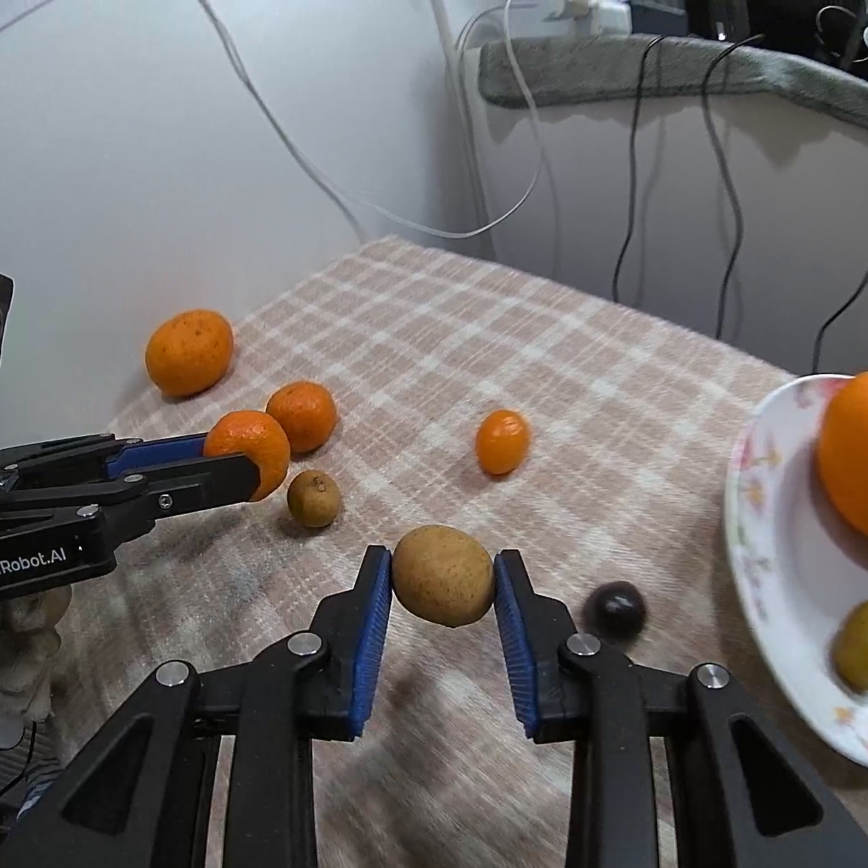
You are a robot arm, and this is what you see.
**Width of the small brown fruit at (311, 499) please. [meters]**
0.026 meters

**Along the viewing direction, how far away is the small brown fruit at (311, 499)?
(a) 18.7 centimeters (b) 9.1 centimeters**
a

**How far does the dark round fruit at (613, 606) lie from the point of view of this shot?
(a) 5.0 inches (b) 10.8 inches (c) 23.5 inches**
a

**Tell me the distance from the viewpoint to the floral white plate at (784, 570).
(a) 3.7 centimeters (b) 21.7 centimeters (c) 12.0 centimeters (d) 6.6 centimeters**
c

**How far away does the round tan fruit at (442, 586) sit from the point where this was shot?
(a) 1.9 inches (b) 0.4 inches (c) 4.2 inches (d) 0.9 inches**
c

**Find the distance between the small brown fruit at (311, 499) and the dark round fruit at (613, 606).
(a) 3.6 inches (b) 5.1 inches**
b

